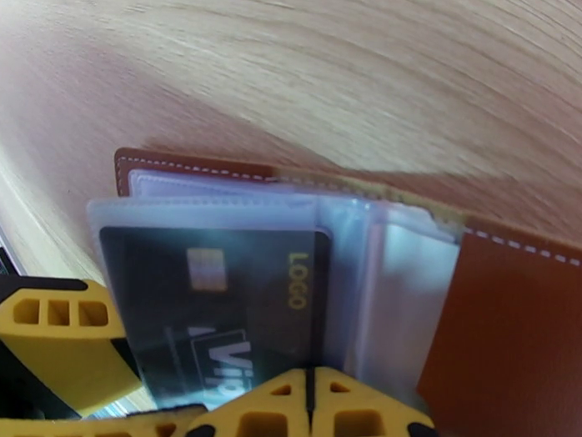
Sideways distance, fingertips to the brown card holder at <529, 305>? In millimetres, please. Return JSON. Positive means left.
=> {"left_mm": -43}
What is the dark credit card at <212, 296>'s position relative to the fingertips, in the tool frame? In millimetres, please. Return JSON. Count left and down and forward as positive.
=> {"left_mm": 25, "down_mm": -30, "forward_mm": 3}
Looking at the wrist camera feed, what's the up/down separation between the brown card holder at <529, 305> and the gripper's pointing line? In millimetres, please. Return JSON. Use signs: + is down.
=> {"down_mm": -40}
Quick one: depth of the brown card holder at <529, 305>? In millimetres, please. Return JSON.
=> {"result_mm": 59}
